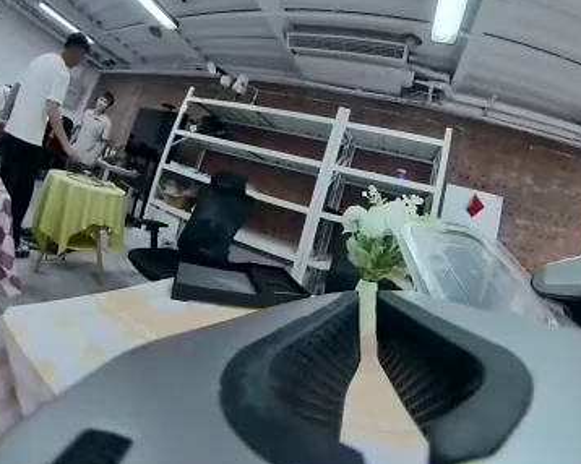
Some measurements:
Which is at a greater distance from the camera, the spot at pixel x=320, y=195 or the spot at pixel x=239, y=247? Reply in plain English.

Of the spot at pixel x=320, y=195 and the spot at pixel x=239, y=247, the one farther from the camera is the spot at pixel x=239, y=247.

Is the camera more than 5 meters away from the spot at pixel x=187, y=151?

no

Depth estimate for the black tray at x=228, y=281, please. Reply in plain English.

The estimated depth of the black tray at x=228, y=281 from the camera is 0.67 meters.

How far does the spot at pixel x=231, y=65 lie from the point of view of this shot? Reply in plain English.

From the lens, the spot at pixel x=231, y=65 is about 3.37 meters away.

